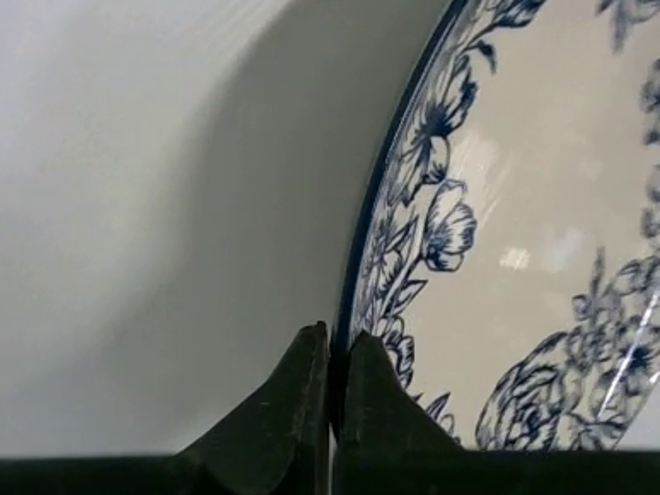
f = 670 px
the spot at [43, 272] observed depth: 178 mm
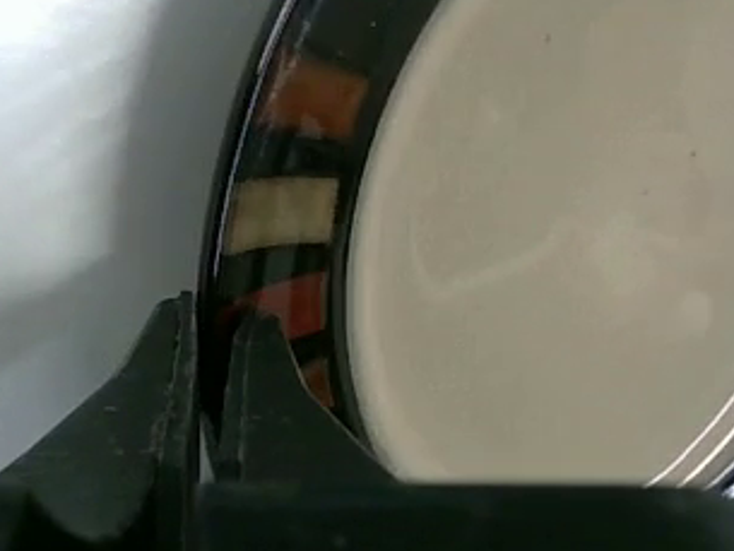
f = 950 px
the spot at [419, 347] observed depth: 184 mm
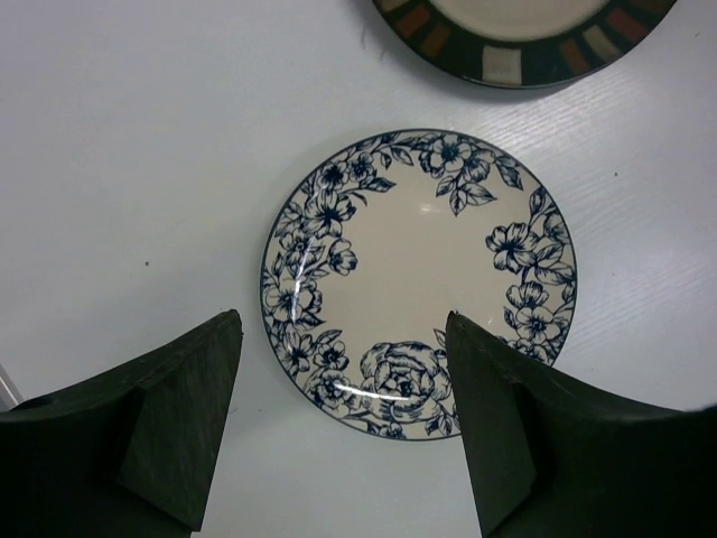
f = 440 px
the spot at [603, 65] observed depth: 276 mm
